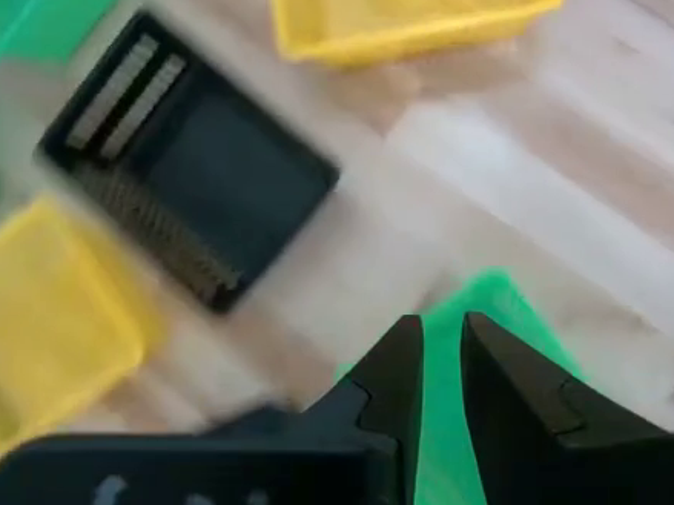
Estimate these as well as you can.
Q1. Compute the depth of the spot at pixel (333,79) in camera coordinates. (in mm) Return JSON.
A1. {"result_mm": 330}

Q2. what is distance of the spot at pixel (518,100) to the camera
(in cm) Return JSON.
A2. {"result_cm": 29.9}

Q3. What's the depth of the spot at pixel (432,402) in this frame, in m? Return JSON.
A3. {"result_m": 0.312}

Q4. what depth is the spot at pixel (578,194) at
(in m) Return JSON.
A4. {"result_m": 0.292}

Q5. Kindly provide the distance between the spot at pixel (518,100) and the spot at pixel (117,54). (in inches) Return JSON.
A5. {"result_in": 9.5}

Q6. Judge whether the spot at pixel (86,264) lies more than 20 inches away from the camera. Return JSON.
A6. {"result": false}

